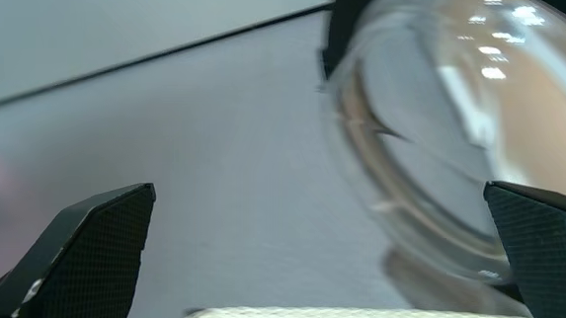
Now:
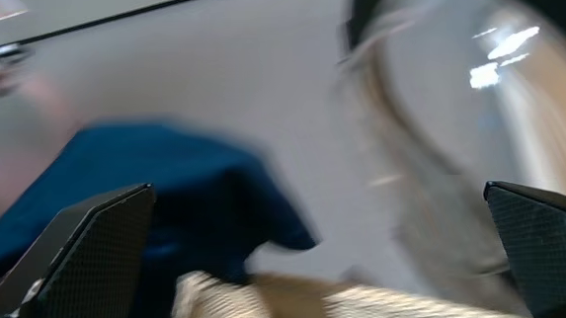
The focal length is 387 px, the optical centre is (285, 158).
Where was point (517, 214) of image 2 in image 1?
on the gripper
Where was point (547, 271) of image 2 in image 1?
on the gripper
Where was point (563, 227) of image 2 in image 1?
on the gripper
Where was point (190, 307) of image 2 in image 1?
out of view
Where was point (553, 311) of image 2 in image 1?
on the gripper
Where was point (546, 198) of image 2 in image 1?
on the gripper
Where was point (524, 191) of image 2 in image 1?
on the gripper
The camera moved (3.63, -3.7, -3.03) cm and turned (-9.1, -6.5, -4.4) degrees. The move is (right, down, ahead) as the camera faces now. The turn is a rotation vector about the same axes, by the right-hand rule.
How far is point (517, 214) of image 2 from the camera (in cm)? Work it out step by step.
In image 1: it moves with the camera, so can't triangulate
Depth ≈ 9.2 cm
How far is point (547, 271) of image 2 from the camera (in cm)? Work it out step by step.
In image 1: it moves with the camera, so can't triangulate
Depth ≈ 8.1 cm
